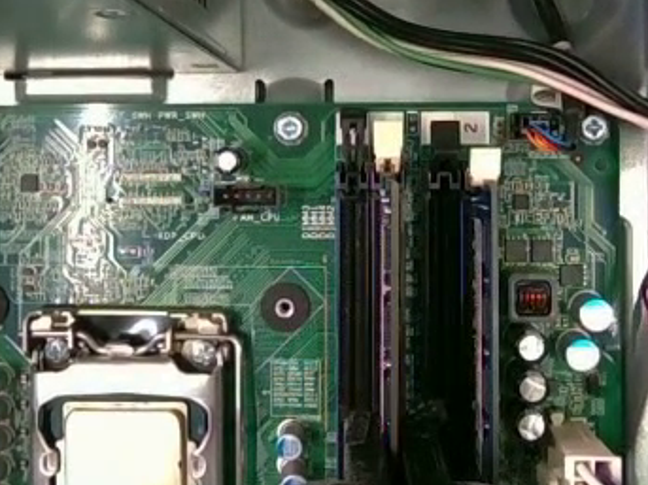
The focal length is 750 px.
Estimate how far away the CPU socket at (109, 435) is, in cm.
17.8
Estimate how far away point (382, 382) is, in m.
0.151
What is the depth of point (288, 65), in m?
0.192
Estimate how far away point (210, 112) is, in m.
0.184
